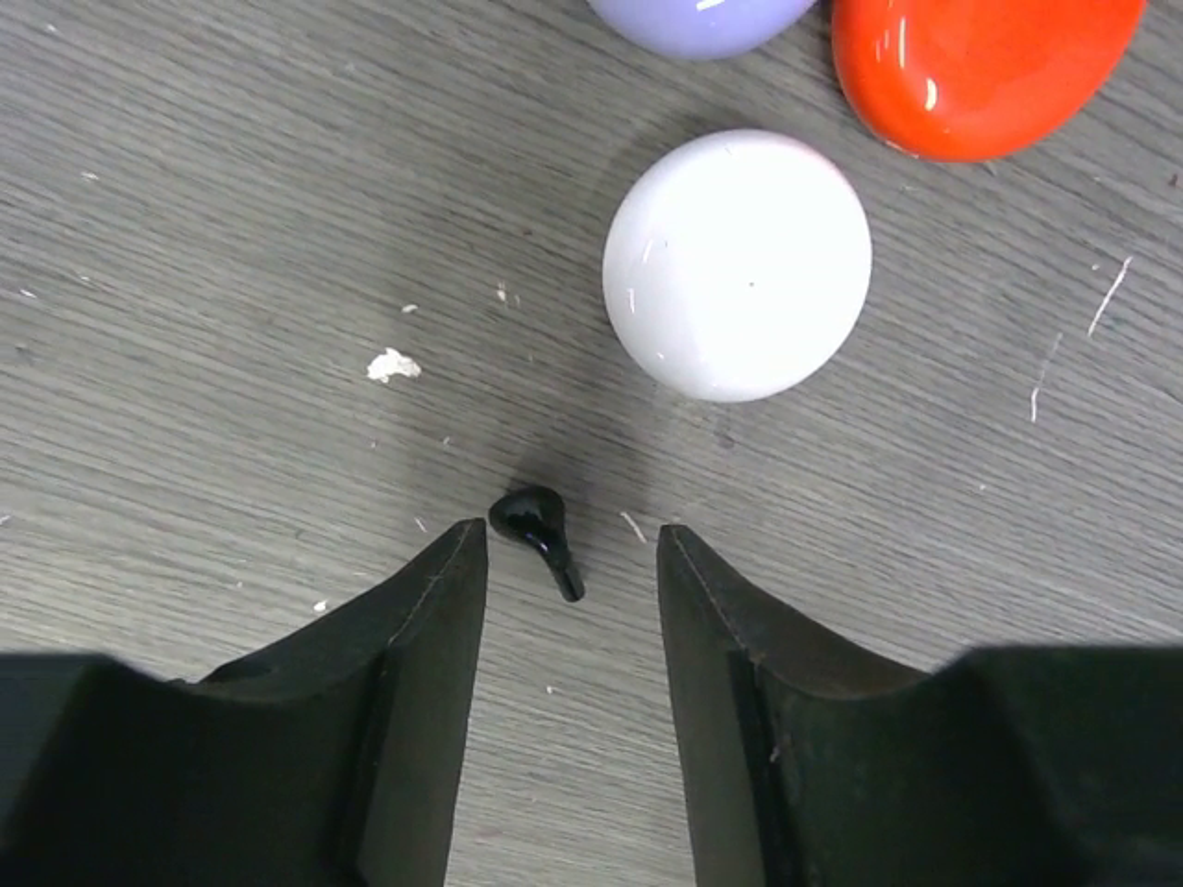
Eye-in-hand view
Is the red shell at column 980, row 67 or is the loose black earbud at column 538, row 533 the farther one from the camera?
loose black earbud

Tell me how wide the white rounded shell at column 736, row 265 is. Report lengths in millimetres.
48

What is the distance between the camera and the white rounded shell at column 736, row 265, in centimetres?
12.8

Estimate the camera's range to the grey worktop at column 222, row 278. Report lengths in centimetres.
14.0

